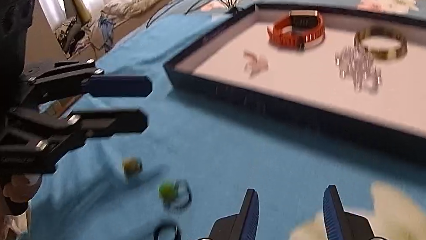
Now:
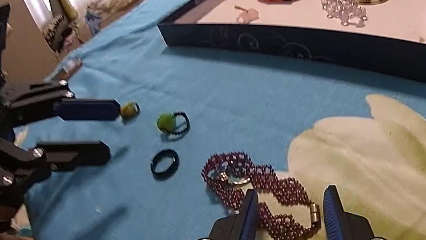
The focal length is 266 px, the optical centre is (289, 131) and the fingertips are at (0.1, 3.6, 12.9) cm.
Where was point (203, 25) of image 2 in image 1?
[208, 80]
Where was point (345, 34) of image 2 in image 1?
[355, 120]
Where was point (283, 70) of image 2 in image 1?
[289, 142]
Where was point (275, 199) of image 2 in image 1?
out of view
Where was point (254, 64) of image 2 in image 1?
[259, 129]
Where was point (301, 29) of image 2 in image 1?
[310, 107]
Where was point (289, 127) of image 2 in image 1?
[290, 215]
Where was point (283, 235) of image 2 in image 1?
out of view
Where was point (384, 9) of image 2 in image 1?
[401, 69]
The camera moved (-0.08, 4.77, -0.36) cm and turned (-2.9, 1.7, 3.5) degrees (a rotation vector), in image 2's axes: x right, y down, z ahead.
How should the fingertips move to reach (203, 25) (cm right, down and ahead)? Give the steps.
In image 1: (208, 80)
Lens distortion: too large to triangulate
Estimated depth ~ 23.7 cm
Right of the camera ~ -8.4 cm
Down from the camera ~ -10.4 cm
Offset = (right, down, depth) - fingertips = (-8.4, -10.4, 23.7) - (0.1, 3.6, 12.9) = (-8.5, -14.0, 10.8) cm
Is that point where the fingertips would close? no
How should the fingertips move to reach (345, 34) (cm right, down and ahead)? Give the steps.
In image 1: (355, 120)
Lens distortion: small
With the camera's turn undone = (355, 120) rotated by (2.9, -1.7, -3.5) degrees = (346, 103)
Disparity in y = 103 - 34 = 69 px
Pixels from centre = 103 - 131 = -28 px
Depth = (focal length * move down - pixels from centre * move ahead) / disparity = (266 * 4.77 - (-28) * (-0.36)) / 69 = (1268.82 - 10.08) / 69 = 1258.74 / 69 = 18.2 cm
Right of the camera ~ 4.1 cm
Down from the camera ~ -7.0 cm
Offset = (right, down, depth) - fingertips = (4.1, -7.0, 18.2) - (0.1, 3.6, 12.9) = (4.0, -10.6, 5.3) cm
Is that point where the fingertips would close? no
